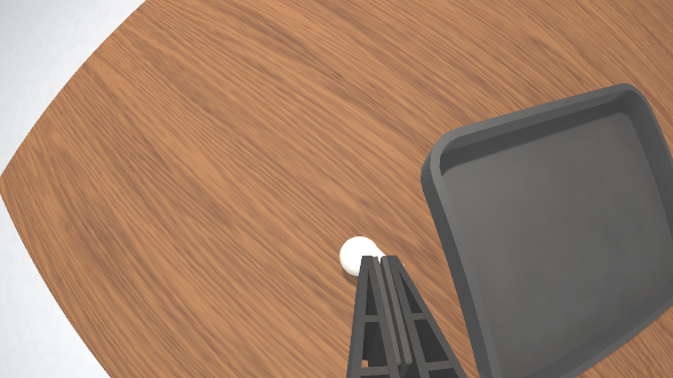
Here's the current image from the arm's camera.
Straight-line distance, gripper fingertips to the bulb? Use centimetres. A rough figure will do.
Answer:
Close to 17cm.
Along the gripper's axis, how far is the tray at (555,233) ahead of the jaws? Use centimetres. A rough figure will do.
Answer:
It's 14cm.
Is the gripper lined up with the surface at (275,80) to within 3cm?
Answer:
no
